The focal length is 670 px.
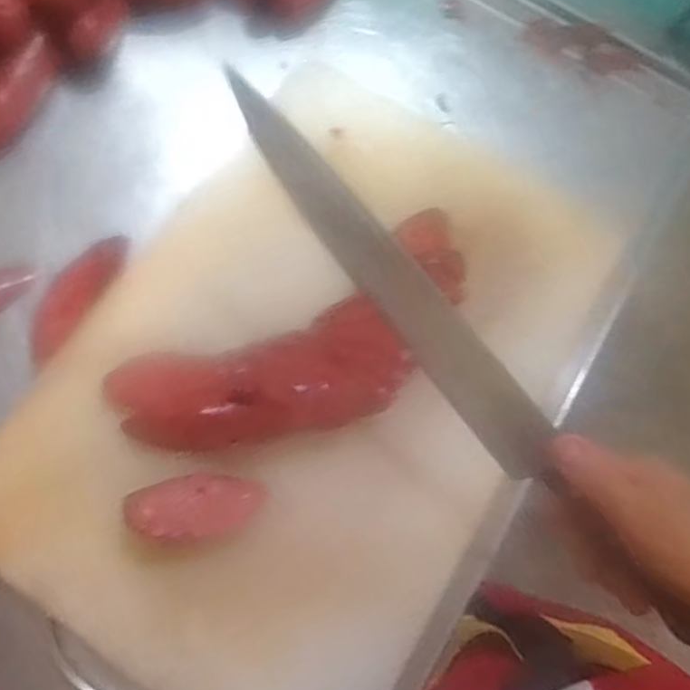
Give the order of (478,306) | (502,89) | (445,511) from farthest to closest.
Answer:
(502,89), (478,306), (445,511)

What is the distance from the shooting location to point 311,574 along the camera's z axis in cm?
43.2

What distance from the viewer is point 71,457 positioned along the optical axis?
0.423 meters

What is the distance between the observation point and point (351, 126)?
1.730 ft

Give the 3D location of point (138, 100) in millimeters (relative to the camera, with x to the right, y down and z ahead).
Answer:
(-177, -210, 554)

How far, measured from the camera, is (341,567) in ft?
1.435

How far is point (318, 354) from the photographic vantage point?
44.1 cm

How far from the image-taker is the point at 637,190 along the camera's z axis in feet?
1.878

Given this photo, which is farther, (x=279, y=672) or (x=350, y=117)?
(x=350, y=117)

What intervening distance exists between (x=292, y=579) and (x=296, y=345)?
0.145 meters

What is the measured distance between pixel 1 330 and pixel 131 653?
23.9 centimetres

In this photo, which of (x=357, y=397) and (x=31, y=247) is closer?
(x=357, y=397)

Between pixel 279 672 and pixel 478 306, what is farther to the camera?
pixel 478 306

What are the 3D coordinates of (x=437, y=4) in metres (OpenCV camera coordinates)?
(0.087, -0.317, 0.616)

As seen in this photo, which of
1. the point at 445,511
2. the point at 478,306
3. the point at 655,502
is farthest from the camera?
the point at 478,306

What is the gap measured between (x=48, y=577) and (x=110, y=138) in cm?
34.8

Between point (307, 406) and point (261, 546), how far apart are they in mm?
91

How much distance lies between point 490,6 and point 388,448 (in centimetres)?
42.4

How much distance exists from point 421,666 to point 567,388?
217mm

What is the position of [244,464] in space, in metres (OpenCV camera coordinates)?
(-0.064, 0.076, 0.433)

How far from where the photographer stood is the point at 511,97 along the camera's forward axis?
60.5cm

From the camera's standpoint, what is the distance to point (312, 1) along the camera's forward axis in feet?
1.900

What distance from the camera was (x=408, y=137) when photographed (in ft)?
1.708
